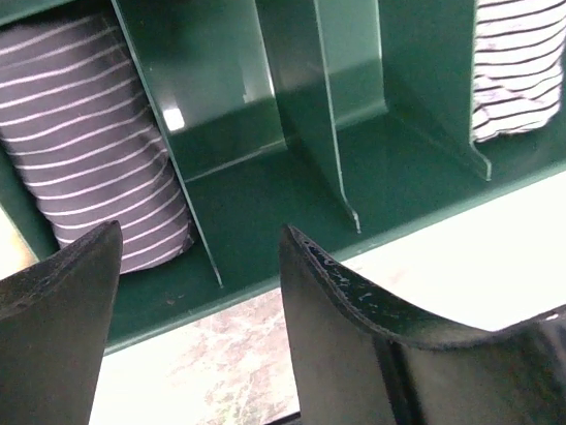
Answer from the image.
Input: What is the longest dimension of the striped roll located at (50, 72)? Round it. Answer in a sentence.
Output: The maximum extent of the striped roll located at (50, 72) is roughly 10 cm.
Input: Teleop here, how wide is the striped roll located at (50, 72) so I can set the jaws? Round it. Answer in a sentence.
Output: To grasp the striped roll located at (50, 72), the gripper must open about 5 cm.
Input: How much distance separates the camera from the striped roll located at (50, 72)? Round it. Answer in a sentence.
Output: The distance between the camera and the striped roll located at (50, 72) comes out to 15 cm.
